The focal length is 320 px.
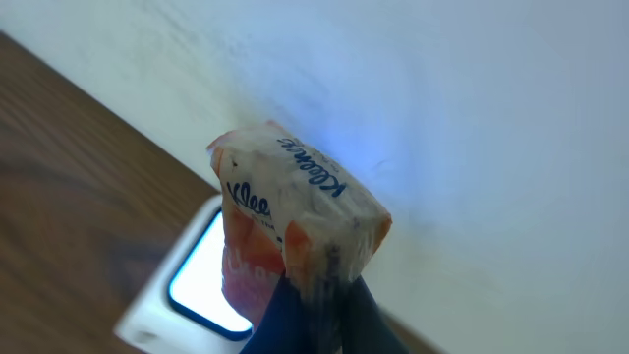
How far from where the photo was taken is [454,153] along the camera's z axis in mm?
210

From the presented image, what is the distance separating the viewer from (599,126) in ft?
0.544

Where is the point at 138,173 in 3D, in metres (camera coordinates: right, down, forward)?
(-0.166, -0.002, 0.303)

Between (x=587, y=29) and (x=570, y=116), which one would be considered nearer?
(x=587, y=29)

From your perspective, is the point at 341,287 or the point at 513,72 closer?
the point at 341,287

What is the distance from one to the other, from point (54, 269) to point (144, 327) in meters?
0.092

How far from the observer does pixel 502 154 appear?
19.7 centimetres

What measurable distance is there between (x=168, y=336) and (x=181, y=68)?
7.82 inches

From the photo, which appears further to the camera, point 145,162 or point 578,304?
point 145,162

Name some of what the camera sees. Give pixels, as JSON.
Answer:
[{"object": "tissue pack", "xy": [285, 206]}]

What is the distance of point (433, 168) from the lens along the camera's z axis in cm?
22.4

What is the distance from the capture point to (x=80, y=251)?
0.252 metres

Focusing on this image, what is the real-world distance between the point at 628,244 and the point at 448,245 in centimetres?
11.0

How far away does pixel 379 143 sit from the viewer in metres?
0.227

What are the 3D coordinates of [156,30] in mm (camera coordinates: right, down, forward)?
(-116, -108, 237)

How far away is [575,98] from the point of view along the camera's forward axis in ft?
0.532

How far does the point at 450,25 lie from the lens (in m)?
0.163

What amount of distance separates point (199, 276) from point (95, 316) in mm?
92
